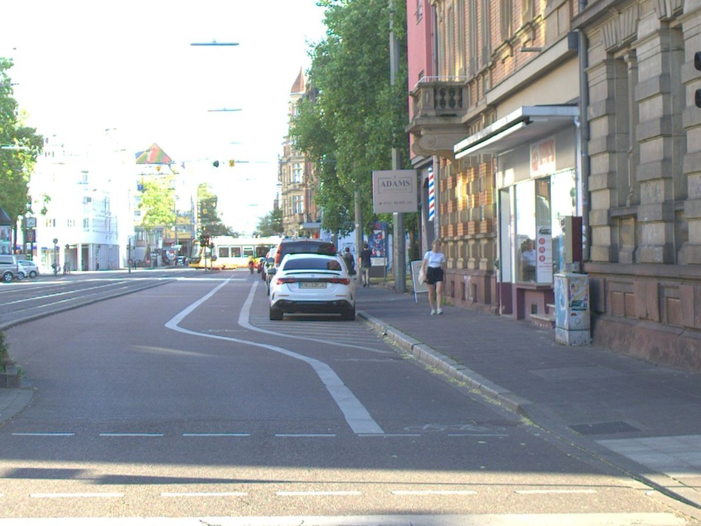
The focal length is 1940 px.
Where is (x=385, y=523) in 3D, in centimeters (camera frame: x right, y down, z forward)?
(19, 137, 1032)

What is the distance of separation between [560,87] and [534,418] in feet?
53.1

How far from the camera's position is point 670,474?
1268 cm

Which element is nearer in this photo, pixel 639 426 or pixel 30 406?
pixel 639 426

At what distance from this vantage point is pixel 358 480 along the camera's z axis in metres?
12.3

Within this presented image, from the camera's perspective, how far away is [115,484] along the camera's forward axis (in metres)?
12.1

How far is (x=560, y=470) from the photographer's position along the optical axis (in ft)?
42.9

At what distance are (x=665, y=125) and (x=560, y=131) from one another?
28.6 feet

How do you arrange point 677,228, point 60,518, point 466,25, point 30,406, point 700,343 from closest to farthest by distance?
point 60,518 < point 30,406 < point 700,343 < point 677,228 < point 466,25

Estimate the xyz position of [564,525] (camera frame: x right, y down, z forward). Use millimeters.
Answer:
(1117, 1361, 10192)

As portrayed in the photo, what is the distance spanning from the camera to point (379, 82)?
2614 inches

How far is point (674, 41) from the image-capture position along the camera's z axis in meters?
24.1

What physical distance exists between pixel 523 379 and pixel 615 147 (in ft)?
24.5

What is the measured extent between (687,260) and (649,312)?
2017 millimetres

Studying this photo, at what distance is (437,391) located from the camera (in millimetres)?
21169

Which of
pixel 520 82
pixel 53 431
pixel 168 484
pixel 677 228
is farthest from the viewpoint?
pixel 520 82

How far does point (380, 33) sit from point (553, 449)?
53.1 m

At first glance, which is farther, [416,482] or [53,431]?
[53,431]

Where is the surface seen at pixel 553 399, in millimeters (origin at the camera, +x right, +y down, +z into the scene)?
(1952, 1302, 18712)

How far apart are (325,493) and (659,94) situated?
14.4 metres

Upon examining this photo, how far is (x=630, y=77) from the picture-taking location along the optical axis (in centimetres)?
2745

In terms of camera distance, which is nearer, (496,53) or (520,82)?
(520,82)

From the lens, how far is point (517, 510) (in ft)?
35.7
